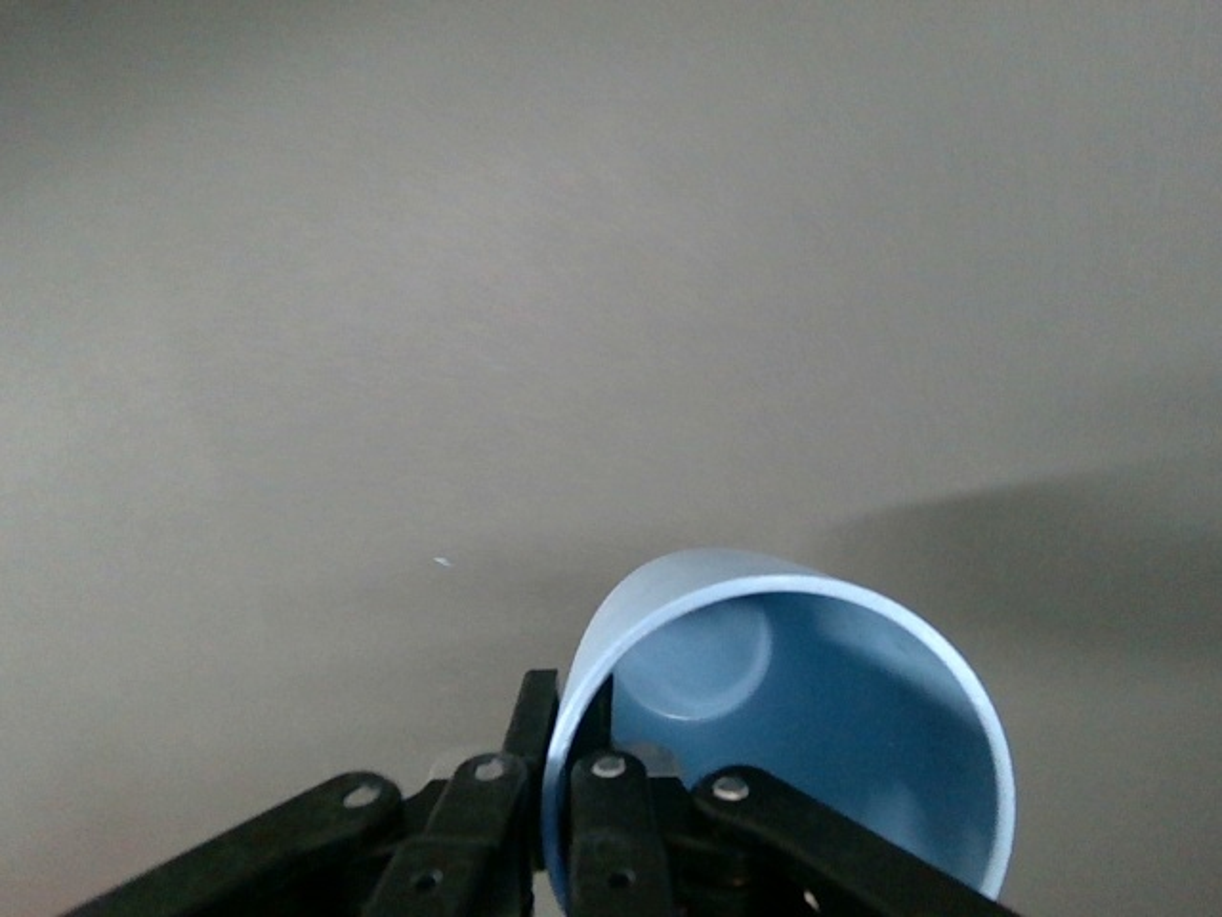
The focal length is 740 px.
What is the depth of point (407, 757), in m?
0.43
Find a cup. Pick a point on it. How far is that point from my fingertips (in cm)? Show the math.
Where the fingertips would meet: at (570, 746), depth ≈ 16.4 cm
Cup: at (802, 726), depth ≈ 19.4 cm
Ahead = object depth - fingertip depth = 19.4 - 16.4 = 3.0 cm
Right of the fingertips ≈ 5.9 cm
Down from the fingertips ≈ 0.6 cm
Distance = √(ahead² + right² + down²) = √(3.0² + 5.9² + 0.6²) = 6.6 cm
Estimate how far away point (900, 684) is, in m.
0.16
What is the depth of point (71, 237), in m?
0.44
